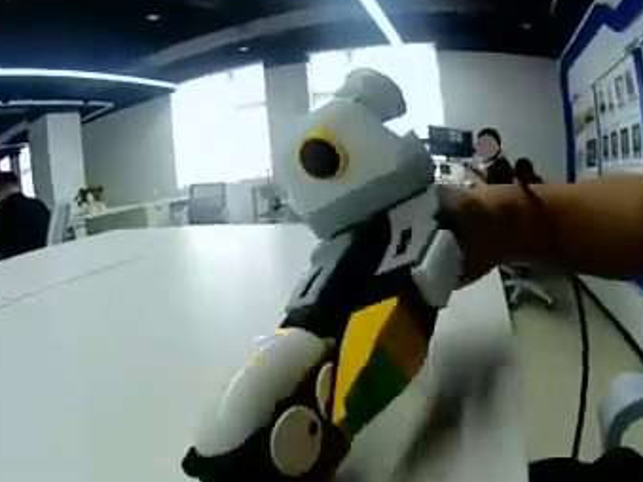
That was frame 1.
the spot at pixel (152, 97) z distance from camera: 18 feet
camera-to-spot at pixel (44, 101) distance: 15 feet
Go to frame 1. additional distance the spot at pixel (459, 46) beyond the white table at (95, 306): 12 feet
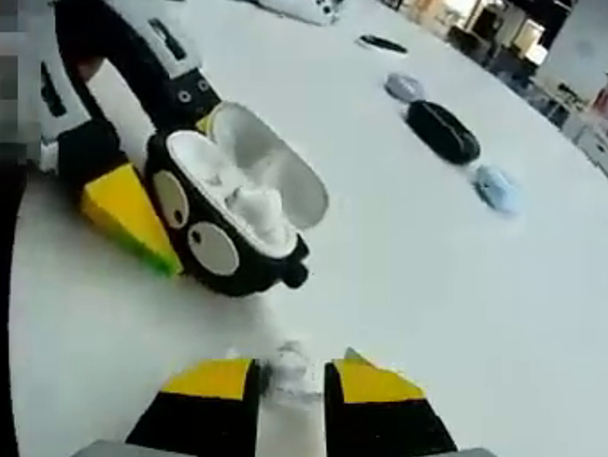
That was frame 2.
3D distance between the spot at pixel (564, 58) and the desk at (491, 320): 17 feet
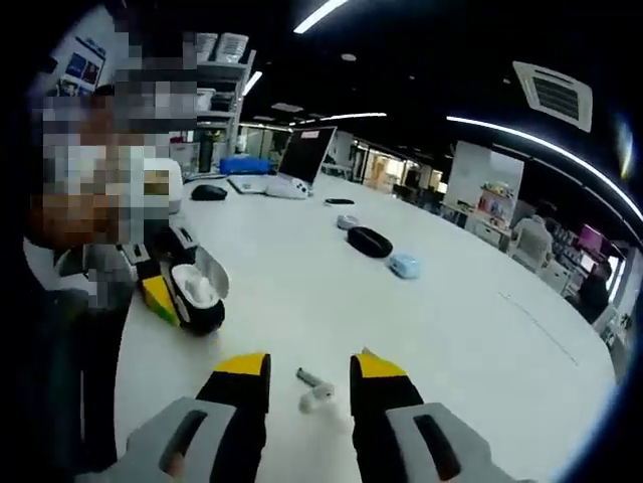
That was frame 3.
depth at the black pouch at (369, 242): 1 foot
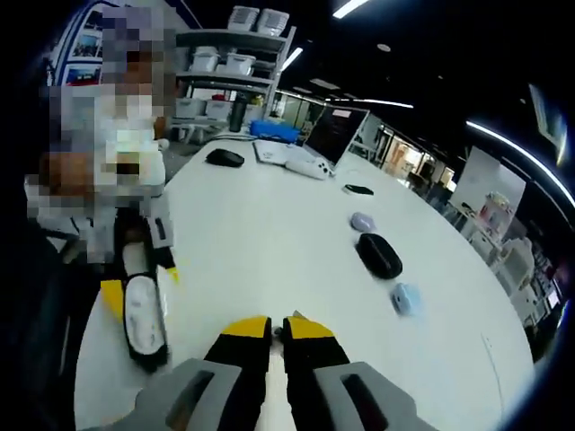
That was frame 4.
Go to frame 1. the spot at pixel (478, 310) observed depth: 1 foot
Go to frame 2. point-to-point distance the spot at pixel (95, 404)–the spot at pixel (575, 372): 1 foot
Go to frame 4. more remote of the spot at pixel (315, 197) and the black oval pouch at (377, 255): The spot at pixel (315, 197)
